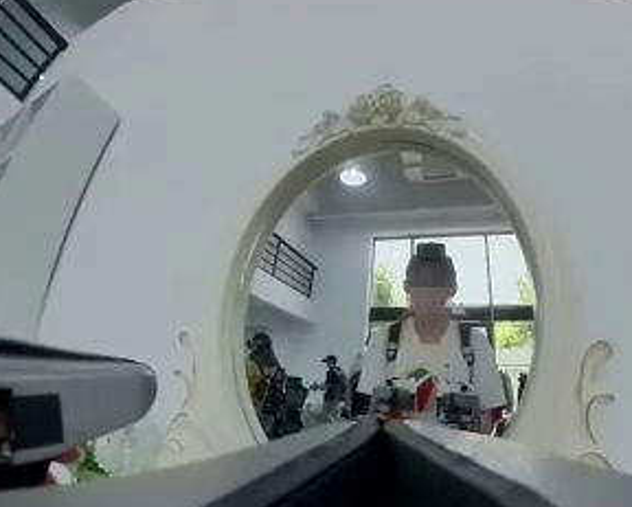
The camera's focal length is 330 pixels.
Operator: How far is the surface at (264,238) from where the picture was taken? (Unit: mm) Format: JSON
Robot: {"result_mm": 598}
Operator: Along the optical axis, what's the offset from the surface at (591,137) to the surface at (172,341)? (Unit: mm) Format: JSON
Robot: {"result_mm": 154}
Operator: Distance from camera to the surface at (224,378): does it exceed 1000 millimeters? Format: JSON
Robot: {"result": false}
Operator: What's the distance from my viewpoint to the surface at (459,172)? (Unit: mm) Format: JSON
Robot: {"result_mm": 496}
Operator: What distance separates the surface at (271,407) from the camera? (Unit: mm) Format: JSON
Robot: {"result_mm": 482}
